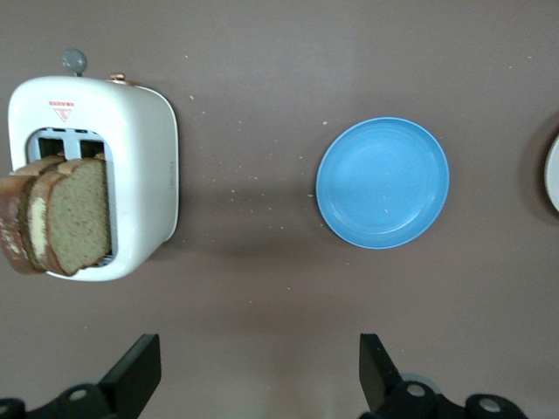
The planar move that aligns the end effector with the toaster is 0.190 meters to the left and 0.143 meters up.
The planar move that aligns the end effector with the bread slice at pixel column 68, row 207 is 0.190 meters to the left and 0.054 meters up.
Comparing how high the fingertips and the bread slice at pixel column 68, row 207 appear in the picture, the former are lower.
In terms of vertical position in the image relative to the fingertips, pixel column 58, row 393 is further down.
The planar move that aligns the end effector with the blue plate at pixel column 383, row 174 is 0.163 meters to the right and 0.091 meters up.
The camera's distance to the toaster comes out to 0.336 meters.
